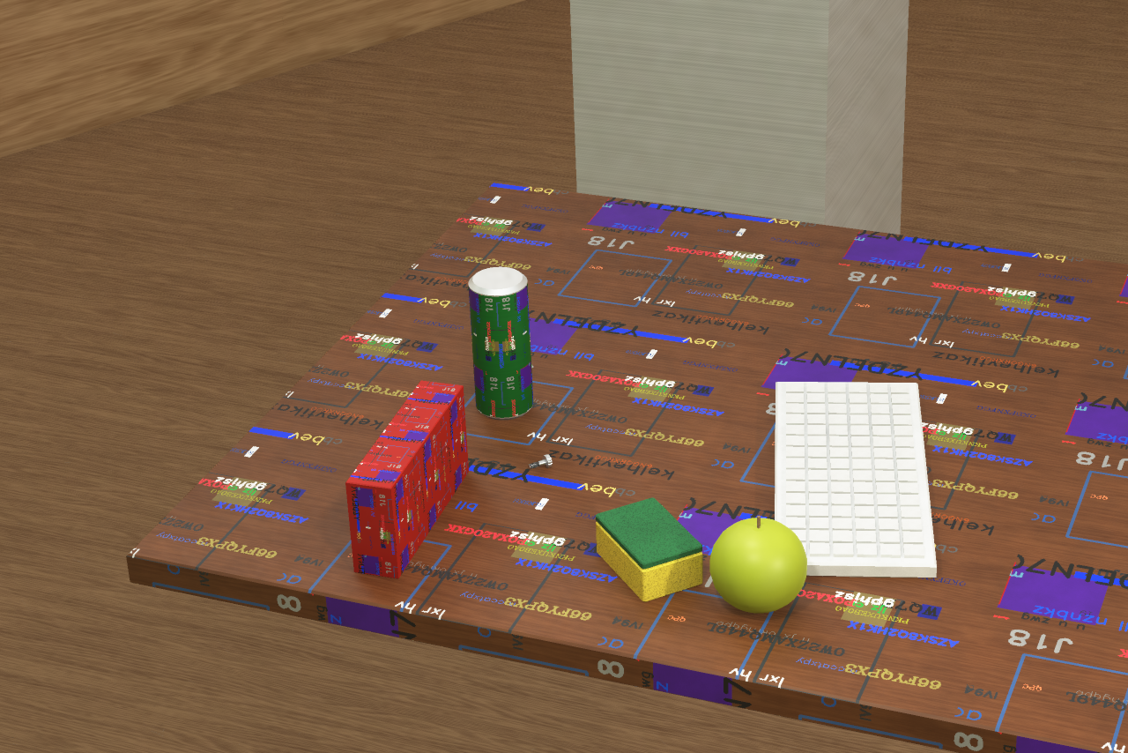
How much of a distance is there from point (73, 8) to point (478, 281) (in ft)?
10.566

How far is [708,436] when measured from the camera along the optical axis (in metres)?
2.068

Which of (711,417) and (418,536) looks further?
(711,417)

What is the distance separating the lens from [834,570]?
6.107 ft

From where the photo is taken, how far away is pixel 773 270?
2.353 m

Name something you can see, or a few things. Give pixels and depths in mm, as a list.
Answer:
- bolt (544, 462): 2025 mm
- keyboard (854, 478): 1965 mm

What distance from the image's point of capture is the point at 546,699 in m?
3.276

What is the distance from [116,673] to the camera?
132.64 inches

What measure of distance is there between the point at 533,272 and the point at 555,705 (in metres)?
1.062

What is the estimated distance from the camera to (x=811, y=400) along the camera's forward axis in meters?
2.083

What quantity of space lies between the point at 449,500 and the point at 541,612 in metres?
0.189

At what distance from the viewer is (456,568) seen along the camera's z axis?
1.897 meters

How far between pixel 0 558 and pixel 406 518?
6.325ft

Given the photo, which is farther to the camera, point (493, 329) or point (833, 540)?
point (493, 329)

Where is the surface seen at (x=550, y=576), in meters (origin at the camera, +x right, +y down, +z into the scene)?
(-0.011, 0.163, 1.882)

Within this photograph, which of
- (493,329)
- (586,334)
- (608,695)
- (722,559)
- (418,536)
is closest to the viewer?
(722,559)

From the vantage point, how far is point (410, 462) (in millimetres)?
1880

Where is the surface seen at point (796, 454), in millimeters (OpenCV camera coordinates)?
(202, 68, 2002)
